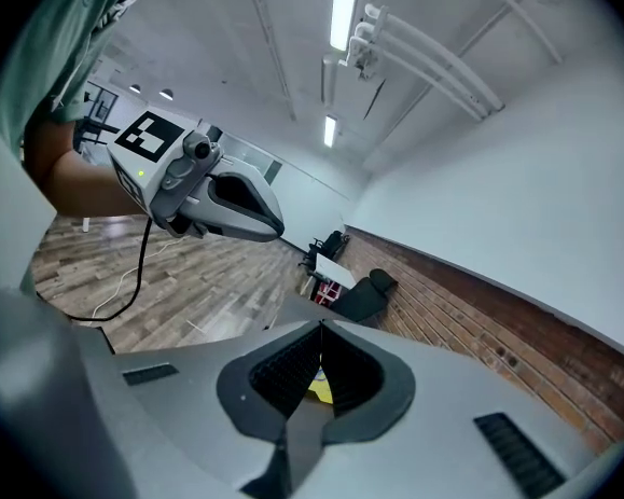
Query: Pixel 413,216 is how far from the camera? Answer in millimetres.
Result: Depth: 1302 millimetres.
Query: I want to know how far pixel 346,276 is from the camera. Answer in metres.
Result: 2.116 metres from the camera.
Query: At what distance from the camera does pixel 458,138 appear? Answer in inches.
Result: About 38.9 inches.
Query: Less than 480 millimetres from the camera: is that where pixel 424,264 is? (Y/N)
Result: N
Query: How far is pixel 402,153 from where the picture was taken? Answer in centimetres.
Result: It's 246.2 centimetres away.
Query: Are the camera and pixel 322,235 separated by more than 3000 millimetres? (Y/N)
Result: Y
